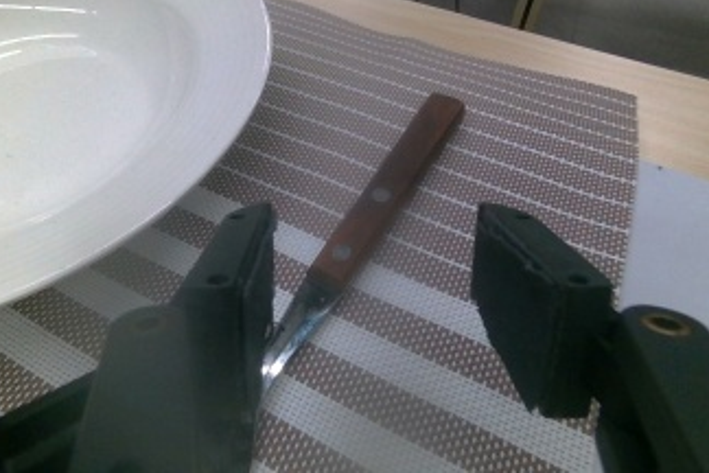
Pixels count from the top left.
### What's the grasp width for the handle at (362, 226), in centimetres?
1.3 centimetres

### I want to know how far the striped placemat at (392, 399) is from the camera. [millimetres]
129 millimetres

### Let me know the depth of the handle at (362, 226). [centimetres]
15.3 centimetres

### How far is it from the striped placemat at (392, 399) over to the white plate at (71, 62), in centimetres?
19.4 centimetres

